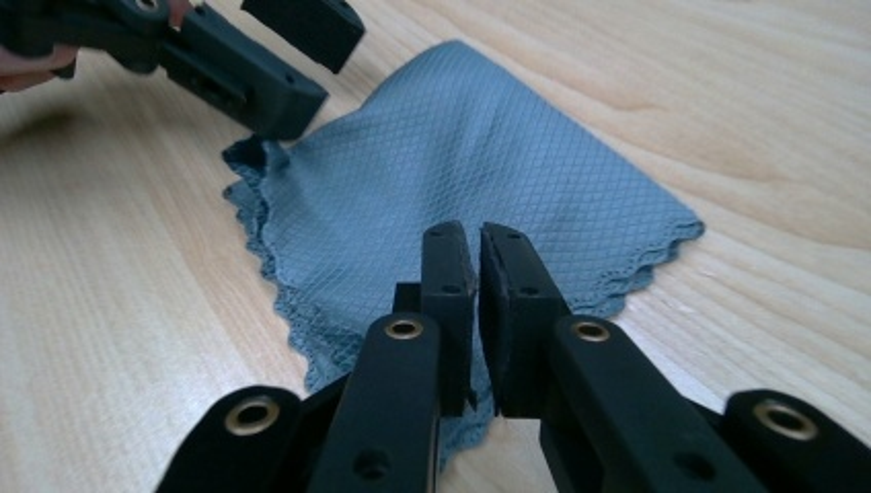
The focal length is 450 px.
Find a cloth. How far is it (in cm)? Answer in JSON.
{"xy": [463, 163], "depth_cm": 15.5}
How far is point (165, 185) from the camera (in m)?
0.173
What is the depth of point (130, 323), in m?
0.141
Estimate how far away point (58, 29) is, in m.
0.103
